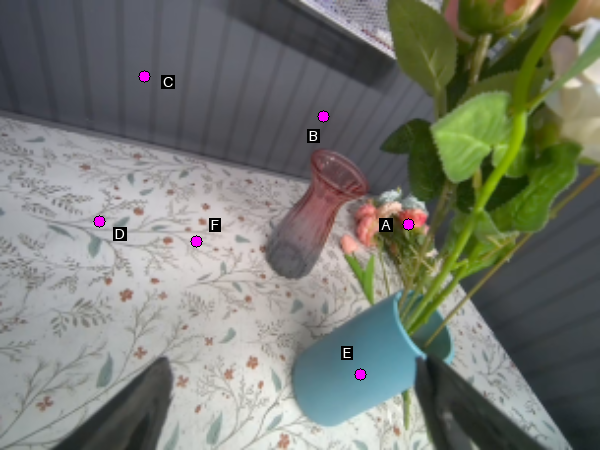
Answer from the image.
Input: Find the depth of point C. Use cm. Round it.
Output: 49 centimeters
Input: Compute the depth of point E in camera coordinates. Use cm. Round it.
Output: 26 centimeters
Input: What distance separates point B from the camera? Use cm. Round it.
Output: 65 centimeters
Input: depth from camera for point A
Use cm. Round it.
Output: 65 centimeters
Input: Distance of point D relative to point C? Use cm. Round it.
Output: 29 centimeters
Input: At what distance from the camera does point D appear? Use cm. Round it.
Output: 39 centimeters
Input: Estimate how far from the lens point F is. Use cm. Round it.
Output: 45 centimeters
